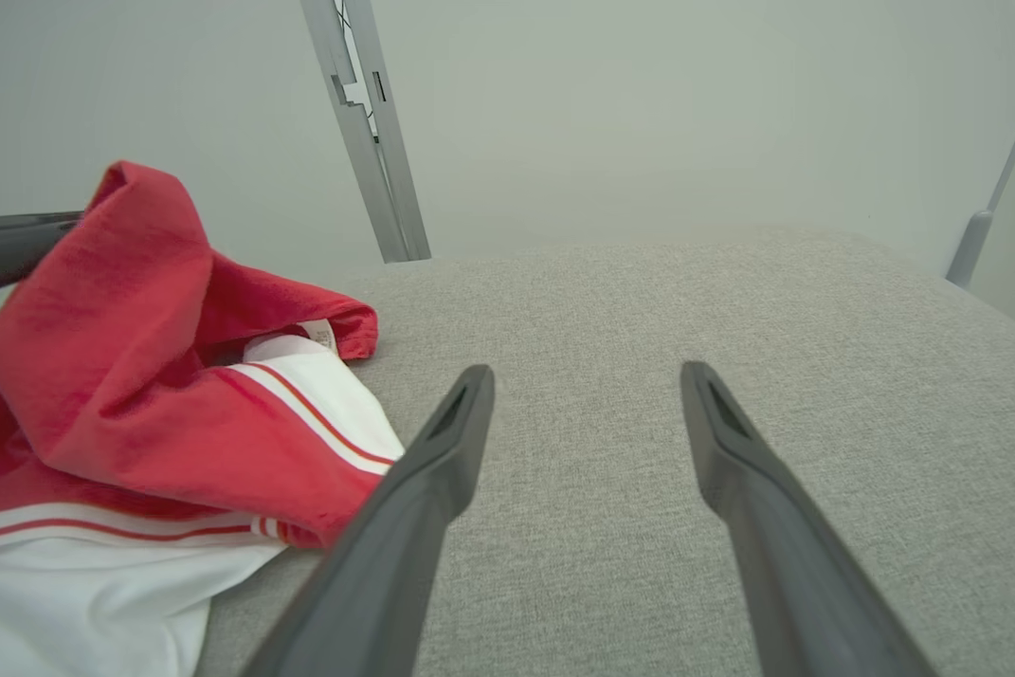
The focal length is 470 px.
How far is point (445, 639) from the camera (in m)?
0.16
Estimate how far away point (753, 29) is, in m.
0.61
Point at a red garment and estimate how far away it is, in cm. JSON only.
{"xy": [112, 428], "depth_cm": 15.3}
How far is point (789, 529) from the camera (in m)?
0.07
